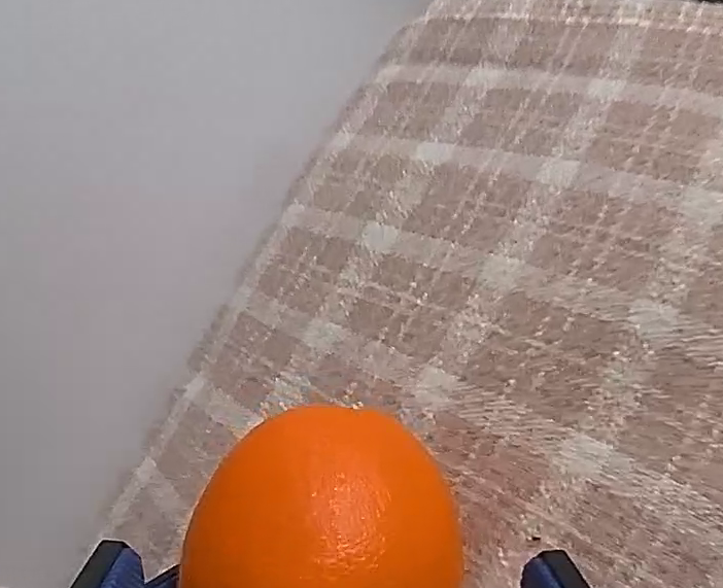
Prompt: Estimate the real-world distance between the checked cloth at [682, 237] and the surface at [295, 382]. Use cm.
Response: 13 cm

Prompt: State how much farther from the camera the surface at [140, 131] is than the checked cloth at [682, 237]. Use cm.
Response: 8 cm

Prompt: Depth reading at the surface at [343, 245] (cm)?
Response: 23 cm

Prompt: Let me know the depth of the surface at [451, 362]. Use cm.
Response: 18 cm

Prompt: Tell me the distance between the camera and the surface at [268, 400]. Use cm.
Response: 21 cm

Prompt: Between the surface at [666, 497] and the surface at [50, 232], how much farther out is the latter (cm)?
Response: 9 cm

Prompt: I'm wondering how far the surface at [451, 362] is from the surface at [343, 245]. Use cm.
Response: 7 cm

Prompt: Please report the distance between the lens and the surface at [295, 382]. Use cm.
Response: 21 cm

